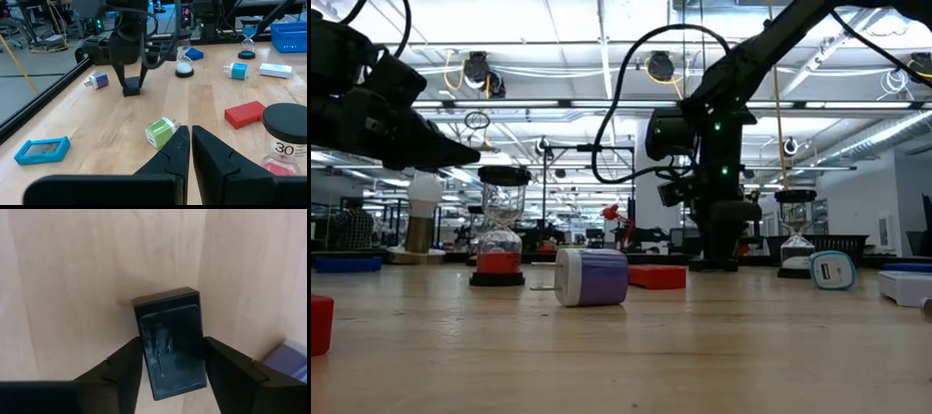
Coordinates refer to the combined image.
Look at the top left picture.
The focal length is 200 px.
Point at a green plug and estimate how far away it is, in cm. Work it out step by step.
Position in the image: (160, 132)
Edges: (149, 142), (170, 119)
Apparent size = √((170 - 149)² + (142 - 119)²) = 31 px
Physical size ≈ 4.3 cm
Distance from the camera = focal length · physical size / apparent size = 200 · 4.3 / 31 = 27.7 cm
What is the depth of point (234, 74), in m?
0.430
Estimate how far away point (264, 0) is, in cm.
91.1
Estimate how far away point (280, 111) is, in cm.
17.1
